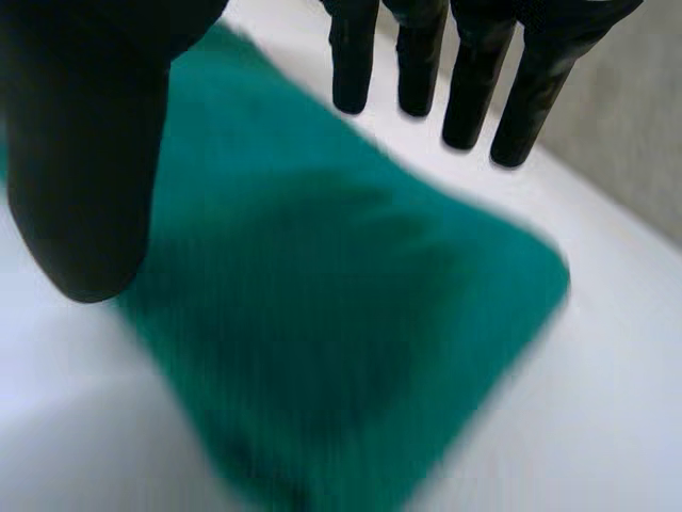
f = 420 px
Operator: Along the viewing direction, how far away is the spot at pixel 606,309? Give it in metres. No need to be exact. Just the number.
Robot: 0.39
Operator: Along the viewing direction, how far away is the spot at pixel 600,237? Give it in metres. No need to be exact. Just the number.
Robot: 0.47
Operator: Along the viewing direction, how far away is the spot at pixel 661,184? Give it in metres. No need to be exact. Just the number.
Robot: 0.51
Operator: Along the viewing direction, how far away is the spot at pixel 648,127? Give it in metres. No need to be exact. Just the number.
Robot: 0.51
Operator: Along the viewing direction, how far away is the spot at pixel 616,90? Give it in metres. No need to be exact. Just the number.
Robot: 0.52
